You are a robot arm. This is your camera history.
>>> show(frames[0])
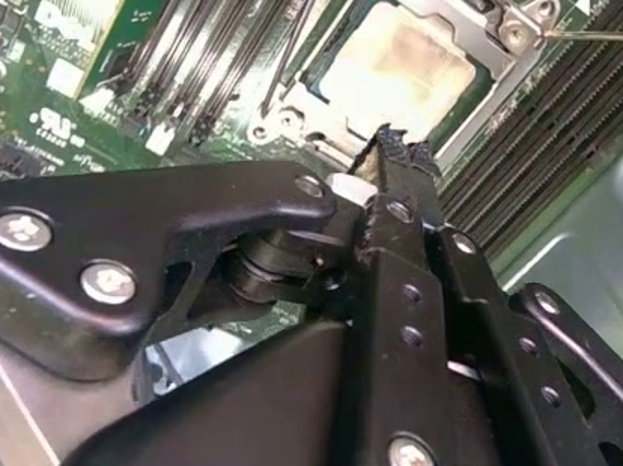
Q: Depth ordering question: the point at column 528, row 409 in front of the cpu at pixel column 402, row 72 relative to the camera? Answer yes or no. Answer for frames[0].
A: yes
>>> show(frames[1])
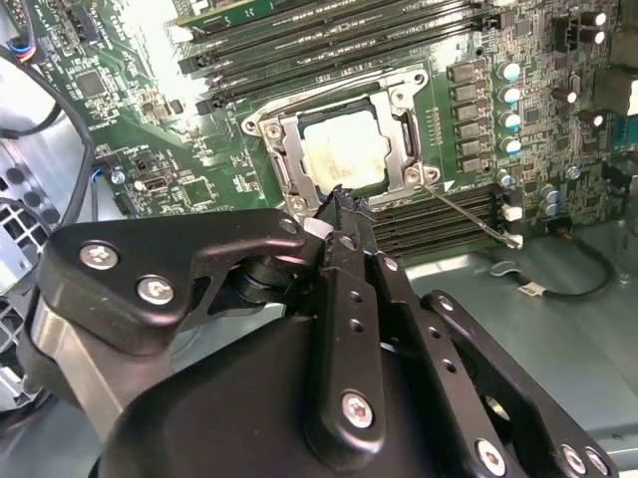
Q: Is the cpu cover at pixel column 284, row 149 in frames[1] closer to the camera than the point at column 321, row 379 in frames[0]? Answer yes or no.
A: no
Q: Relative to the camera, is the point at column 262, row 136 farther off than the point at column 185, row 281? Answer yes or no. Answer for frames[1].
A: yes
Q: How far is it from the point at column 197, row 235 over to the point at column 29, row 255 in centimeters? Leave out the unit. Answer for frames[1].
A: 22.0
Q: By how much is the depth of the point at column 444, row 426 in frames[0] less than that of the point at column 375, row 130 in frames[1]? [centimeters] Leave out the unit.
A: 14.5
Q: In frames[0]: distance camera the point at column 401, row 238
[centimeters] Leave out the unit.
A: 11.7
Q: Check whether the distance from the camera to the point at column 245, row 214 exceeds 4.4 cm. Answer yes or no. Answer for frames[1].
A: yes
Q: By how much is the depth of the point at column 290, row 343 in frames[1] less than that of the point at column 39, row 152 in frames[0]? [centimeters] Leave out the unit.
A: 15.5
